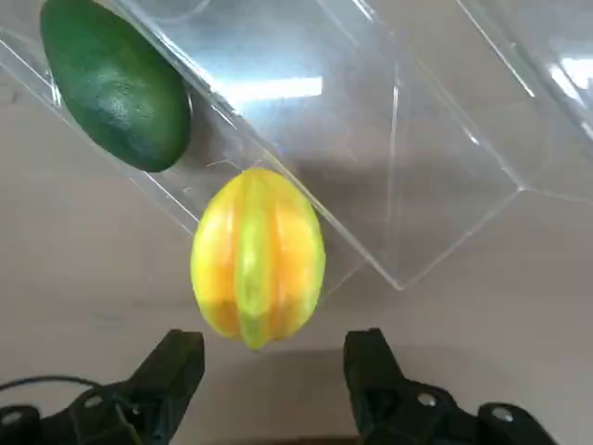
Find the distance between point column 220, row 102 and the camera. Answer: That's 0.25 m.
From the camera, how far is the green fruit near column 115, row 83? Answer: Close to 0.17 m.
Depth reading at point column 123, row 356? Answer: Roughly 0.30 m.
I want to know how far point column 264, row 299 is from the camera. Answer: I'd say 0.19 m.
